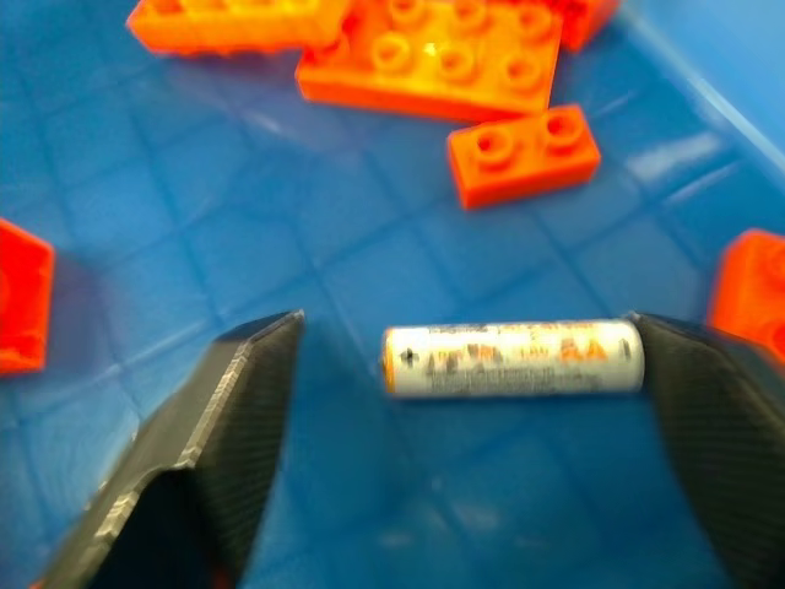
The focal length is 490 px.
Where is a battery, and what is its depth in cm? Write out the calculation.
Pixel: (562, 356)
Edges: (383, 363), (643, 355)
Span in the image = √((643 - 383)² + (363 - 355)²) = 260 px
Physical span ≈ 5.0 cm
Depth = focal length × physical span / span in the image = 490 × 5.0 / 260 = 9.4 cm
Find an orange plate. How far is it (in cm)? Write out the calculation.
Pixel: (505, 160)
Edges: (452, 173), (592, 139)
Span in the image = √((592 - 452)² + (173 - 139)²) = 144 px
Physical span ≈ 3.2 cm
Depth = focal length × physical span / span in the image = 490 × 3.2 / 144 = 10.9 cm
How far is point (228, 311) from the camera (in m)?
0.115
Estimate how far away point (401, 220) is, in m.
0.117
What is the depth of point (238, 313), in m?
0.114
